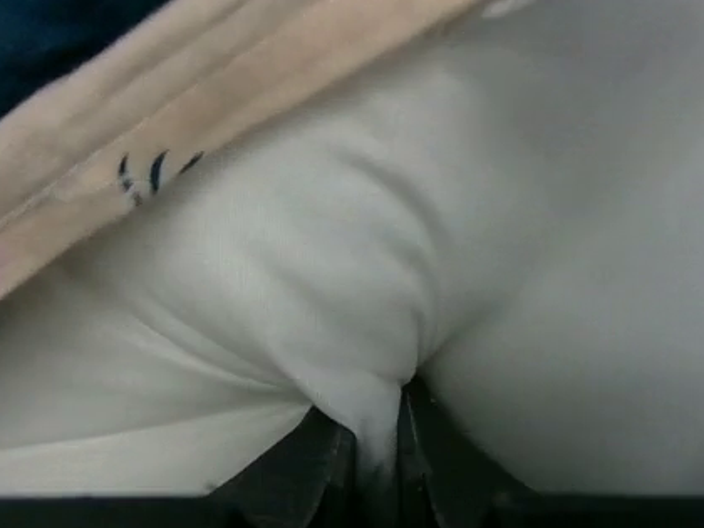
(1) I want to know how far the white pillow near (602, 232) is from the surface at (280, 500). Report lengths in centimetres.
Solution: Looks like 8.3 centimetres.
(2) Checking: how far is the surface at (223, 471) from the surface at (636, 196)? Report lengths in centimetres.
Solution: About 9.8 centimetres, straight-line.
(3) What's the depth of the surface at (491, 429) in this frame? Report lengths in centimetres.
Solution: It's about 12.1 centimetres away.
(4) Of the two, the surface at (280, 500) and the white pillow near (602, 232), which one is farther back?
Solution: The white pillow near (602, 232).
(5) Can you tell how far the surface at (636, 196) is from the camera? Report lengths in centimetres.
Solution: About 12.4 centimetres.
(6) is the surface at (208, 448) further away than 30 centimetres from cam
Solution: no
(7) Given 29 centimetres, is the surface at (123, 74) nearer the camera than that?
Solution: yes
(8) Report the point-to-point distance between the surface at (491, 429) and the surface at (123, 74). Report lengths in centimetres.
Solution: Estimated: 9.6 centimetres.
